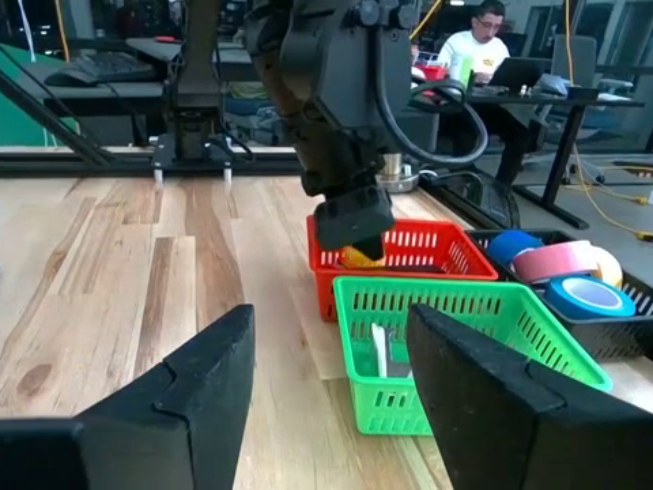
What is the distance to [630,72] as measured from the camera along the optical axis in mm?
3652

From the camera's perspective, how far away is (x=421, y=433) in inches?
10.95

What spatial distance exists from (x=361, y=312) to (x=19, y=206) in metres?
0.483

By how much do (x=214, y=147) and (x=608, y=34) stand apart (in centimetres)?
385.6

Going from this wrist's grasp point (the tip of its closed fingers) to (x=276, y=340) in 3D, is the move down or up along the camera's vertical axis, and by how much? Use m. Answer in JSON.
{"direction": "down", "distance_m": 0.059}

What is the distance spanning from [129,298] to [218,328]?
339 mm

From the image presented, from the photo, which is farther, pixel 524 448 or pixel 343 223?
pixel 343 223

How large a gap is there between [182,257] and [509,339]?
0.322 m

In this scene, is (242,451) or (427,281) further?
(427,281)

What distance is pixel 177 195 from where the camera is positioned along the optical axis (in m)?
0.631

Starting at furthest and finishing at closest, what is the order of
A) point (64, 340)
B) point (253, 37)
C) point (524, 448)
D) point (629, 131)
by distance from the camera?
point (629, 131), point (64, 340), point (253, 37), point (524, 448)

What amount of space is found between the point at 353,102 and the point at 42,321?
0.303 metres

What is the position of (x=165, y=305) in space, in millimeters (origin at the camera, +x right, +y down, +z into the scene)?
(-144, 54, 386)

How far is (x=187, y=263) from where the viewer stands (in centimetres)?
45.4

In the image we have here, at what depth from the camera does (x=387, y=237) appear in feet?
1.513

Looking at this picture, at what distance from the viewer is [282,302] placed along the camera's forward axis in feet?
1.335

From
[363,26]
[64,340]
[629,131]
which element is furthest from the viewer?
[629,131]

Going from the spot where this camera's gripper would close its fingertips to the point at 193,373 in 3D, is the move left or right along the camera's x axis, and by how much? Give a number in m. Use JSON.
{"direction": "left", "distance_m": 0.024}

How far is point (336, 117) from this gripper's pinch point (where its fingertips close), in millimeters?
167

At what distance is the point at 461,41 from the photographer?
2.274 meters

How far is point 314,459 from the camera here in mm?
262

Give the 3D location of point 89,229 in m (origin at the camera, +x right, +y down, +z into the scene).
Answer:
(-0.283, -0.019, 0.505)

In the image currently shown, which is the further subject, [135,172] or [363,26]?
[135,172]

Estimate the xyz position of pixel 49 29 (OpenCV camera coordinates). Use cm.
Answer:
(-174.0, -135.7, 263.6)

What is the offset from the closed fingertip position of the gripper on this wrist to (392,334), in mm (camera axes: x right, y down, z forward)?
(49, 52, 246)

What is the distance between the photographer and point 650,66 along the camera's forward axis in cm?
365.5

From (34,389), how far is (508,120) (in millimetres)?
2746
